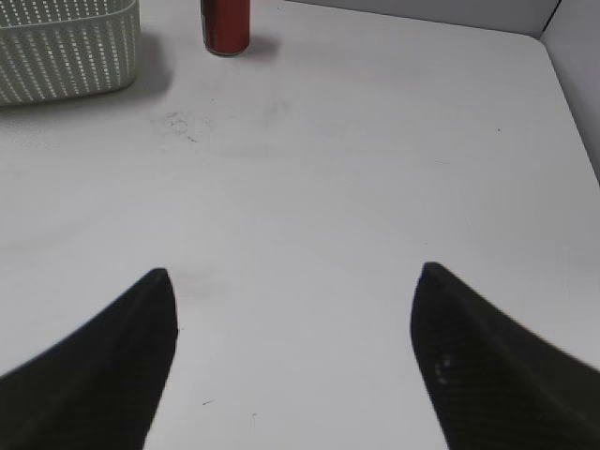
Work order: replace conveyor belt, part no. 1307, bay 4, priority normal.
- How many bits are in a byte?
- Eight bits.
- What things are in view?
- A grey woven-look basket, a red cylindrical object, a white tabletop and two dark gripper fingers are in view.
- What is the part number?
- 1307
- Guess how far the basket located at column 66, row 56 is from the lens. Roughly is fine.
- 42 centimeters
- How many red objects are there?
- There is one red object.
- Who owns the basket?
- Can't tell from the photo.
